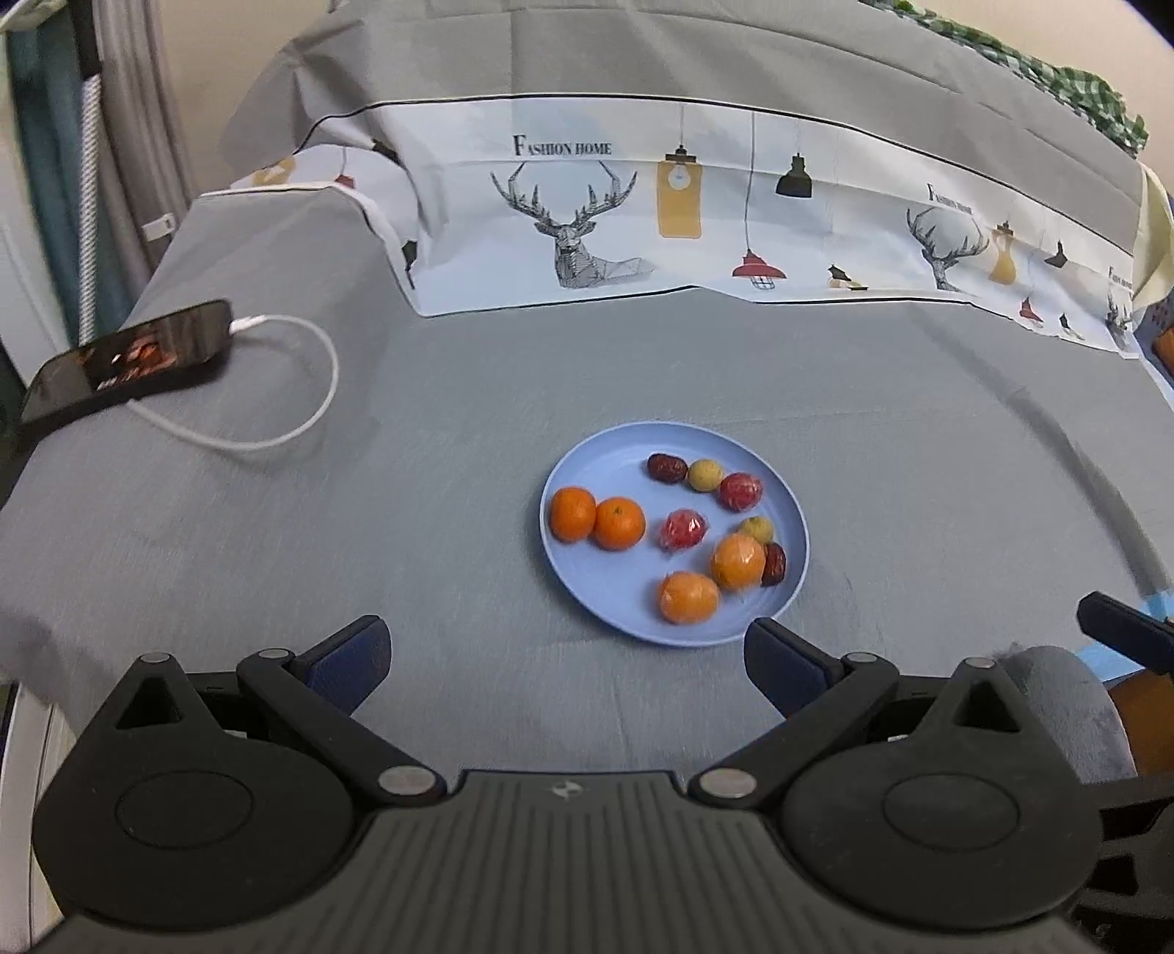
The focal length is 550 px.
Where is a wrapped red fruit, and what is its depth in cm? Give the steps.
Position in the image: (684, 529)
Opposite edges: (658, 540), (705, 520)
Size in pixels = √((705 - 658)² + (540 - 520)²) = 51 px
Real size ≈ 3.6 cm
Distance = focal length · real size / size in pixels = 550 · 3.6 / 51 = 38.8 cm
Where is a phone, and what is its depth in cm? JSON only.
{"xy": [125, 360], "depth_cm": 24.4}
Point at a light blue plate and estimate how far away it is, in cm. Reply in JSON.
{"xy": [610, 470], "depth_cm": 42.8}
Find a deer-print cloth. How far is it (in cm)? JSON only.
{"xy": [661, 213], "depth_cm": 65.2}
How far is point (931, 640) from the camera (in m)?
0.339
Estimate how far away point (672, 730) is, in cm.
30.7
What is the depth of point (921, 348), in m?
0.583
